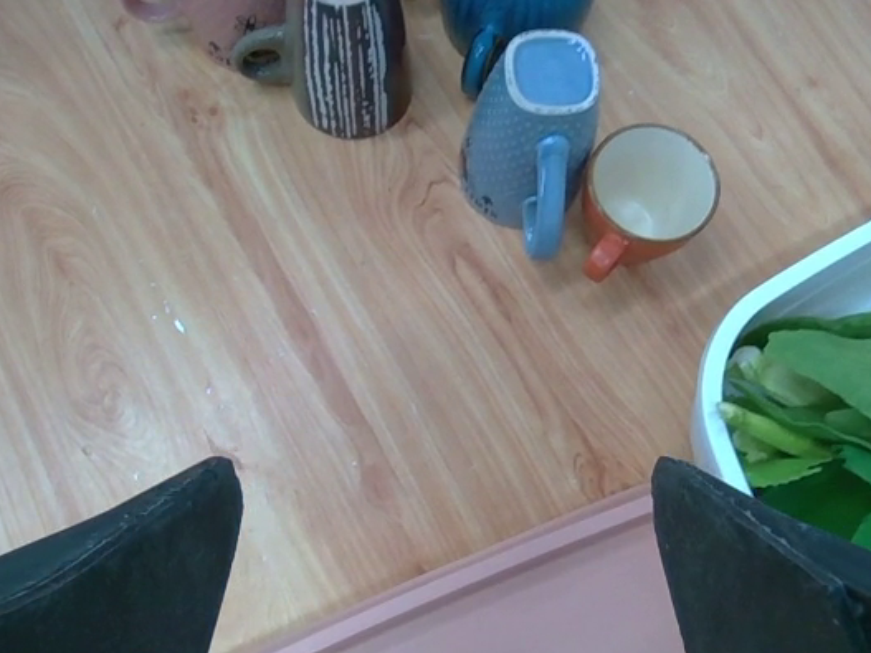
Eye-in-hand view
In a mirrored, selfie-style preview of this shot, which way from the dark brown mug at [351, 68] is the orange mug at [648, 185]: left or right? Left.
Scanning the photo from the right edge inward, does the dark brown mug at [351, 68] show up earlier than the slate-blue mug at [533, 124]? No.
